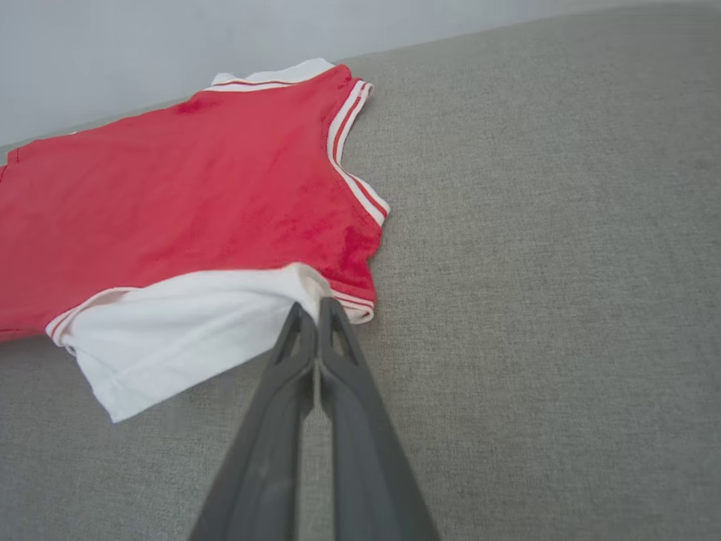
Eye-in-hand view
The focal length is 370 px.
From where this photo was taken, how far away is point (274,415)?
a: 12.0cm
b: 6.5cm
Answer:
b
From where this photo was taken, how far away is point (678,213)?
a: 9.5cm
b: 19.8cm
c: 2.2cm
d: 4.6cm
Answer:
b
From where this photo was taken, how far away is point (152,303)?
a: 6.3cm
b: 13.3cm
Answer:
b
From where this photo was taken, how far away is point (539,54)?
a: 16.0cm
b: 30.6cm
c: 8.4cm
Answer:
b
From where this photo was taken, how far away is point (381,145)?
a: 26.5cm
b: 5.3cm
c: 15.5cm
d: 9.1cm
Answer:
a
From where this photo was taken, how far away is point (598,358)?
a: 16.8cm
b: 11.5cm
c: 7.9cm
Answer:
a
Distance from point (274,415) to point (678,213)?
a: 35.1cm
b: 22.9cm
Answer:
b
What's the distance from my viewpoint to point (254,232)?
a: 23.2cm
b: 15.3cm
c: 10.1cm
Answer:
a
